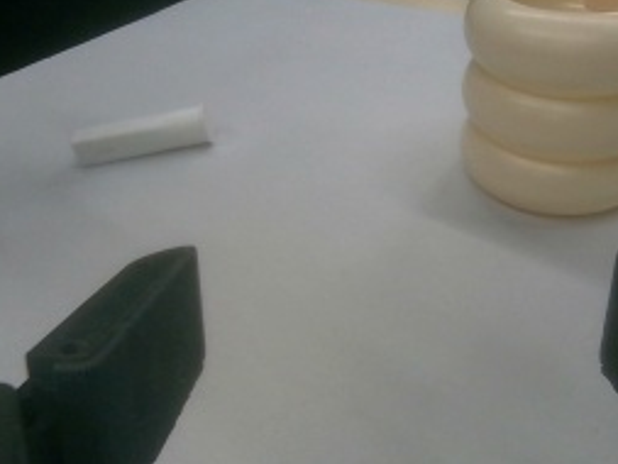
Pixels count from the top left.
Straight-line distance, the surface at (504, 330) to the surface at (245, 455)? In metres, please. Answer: 0.115 metres
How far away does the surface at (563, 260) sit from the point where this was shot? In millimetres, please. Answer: 241 millimetres
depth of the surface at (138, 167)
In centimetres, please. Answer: 35.3 centimetres
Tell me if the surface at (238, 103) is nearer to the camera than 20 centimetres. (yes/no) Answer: no
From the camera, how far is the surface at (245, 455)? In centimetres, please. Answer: 19.5 centimetres
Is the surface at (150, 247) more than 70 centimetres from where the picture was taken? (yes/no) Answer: no
